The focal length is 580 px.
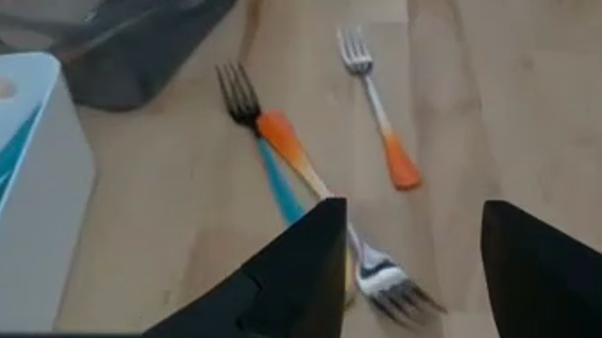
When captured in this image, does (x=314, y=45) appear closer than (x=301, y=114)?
No

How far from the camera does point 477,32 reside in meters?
0.46

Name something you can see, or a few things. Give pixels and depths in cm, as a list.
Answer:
- blue-handled fork [275,170]: 38.2 cm
- silver fork [395,291]: 31.0 cm
- orange-handled fork [378,119]: 40.2 cm

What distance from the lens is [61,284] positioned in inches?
13.27

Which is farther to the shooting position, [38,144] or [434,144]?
[434,144]

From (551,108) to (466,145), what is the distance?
0.07 m

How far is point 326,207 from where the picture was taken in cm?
10.2

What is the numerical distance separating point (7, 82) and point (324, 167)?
0.658ft

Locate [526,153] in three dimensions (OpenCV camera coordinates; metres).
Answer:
(0.150, -0.010, 0.365)

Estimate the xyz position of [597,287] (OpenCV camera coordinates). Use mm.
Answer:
(37, 15, 68)

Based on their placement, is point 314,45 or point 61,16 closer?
point 61,16

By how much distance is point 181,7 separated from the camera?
17.76 inches

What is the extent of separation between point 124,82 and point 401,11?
0.23m

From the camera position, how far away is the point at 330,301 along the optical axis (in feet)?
0.28

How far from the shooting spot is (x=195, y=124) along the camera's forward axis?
0.42m

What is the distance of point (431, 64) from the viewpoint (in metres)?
0.44

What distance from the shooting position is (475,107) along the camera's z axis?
400 mm
